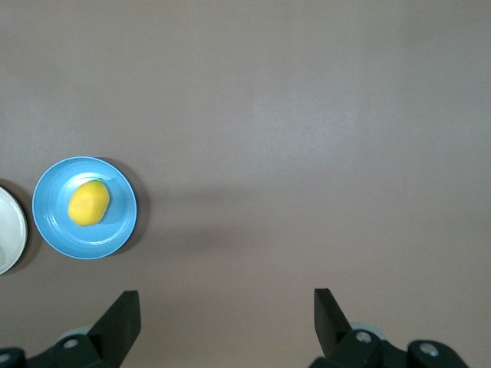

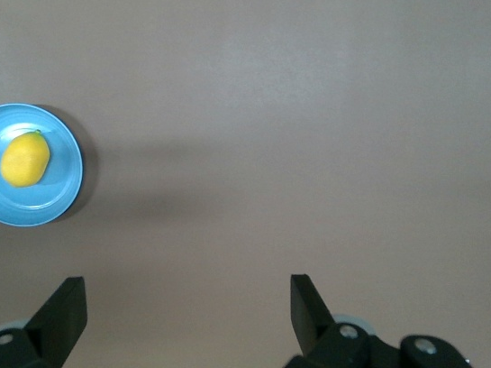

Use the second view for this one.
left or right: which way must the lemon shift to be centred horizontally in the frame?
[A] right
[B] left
[A] right
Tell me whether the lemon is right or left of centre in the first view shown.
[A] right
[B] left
[B] left
